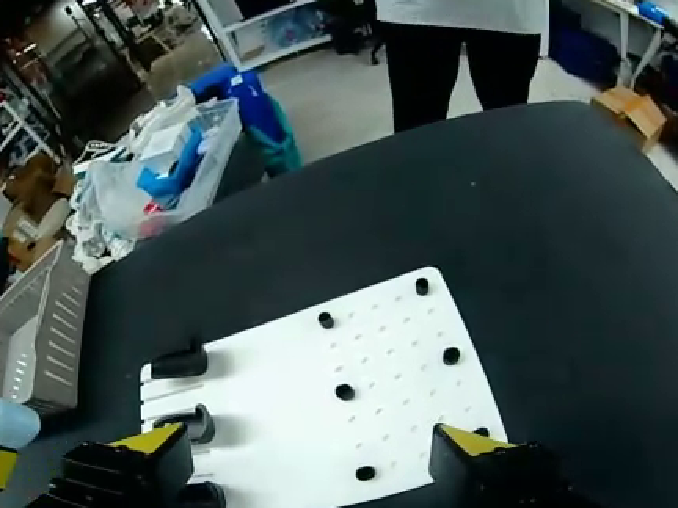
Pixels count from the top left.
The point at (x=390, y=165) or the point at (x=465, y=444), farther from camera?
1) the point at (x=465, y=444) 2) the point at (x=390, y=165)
2) the point at (x=390, y=165)
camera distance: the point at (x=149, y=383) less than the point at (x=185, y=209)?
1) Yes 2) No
1) Yes
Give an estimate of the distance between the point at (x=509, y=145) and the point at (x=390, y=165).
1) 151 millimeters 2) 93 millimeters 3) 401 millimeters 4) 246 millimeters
1) 151 millimeters
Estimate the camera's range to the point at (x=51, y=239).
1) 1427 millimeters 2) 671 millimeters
1) 1427 millimeters
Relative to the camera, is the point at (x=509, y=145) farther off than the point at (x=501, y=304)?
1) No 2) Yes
2) Yes
